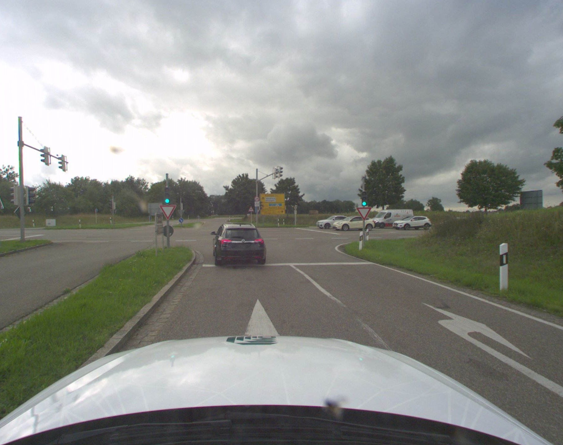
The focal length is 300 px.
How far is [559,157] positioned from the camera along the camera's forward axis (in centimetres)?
1693

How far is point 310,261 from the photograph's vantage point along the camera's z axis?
11.8 m

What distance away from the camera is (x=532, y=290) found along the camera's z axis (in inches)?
242

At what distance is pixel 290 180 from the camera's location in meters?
58.3

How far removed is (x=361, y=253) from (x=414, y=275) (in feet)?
15.8

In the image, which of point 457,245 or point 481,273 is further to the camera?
point 457,245

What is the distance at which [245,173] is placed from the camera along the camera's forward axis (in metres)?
70.7

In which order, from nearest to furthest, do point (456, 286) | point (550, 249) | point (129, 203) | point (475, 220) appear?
1. point (456, 286)
2. point (550, 249)
3. point (475, 220)
4. point (129, 203)

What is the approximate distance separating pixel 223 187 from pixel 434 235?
5814 cm

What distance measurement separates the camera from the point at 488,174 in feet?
177

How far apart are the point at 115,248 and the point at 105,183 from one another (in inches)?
2701

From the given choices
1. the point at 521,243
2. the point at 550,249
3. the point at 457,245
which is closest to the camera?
the point at 550,249

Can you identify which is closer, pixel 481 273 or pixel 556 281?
pixel 556 281

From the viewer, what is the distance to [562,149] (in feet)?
55.7

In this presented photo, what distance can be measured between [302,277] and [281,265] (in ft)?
7.85

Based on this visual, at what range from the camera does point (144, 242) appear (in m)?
19.1

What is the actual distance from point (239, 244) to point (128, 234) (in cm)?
1984

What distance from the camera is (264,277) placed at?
8.45 metres

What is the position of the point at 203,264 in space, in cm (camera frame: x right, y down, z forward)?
(-283, 149, 1053)

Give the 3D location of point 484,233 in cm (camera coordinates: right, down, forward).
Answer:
(777, 42, 1279)

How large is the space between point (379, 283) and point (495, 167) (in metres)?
58.6

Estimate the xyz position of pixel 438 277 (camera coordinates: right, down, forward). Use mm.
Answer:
(4092, 1433, 8596)
